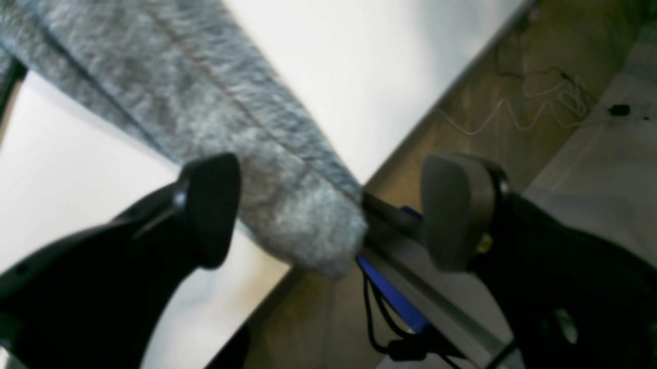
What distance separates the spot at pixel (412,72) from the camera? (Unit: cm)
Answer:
16.0 centimeters
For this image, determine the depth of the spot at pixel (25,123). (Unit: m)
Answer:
0.108 meters
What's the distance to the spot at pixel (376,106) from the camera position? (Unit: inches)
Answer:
6.3 inches
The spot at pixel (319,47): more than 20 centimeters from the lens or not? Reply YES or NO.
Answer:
NO
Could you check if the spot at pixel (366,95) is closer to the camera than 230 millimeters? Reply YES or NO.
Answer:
YES
